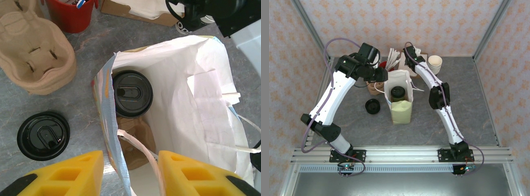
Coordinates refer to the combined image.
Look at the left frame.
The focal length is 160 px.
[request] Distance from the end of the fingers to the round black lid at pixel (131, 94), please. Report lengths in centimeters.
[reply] Around 19.5 cm
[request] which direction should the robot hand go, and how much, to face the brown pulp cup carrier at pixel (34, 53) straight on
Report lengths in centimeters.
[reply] Left by 17.2 cm; up by 2.1 cm
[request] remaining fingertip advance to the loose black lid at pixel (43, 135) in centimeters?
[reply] Around 17.9 cm
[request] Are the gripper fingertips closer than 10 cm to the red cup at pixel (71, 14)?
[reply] No
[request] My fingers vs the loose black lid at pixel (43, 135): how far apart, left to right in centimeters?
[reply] Left by 17.1 cm
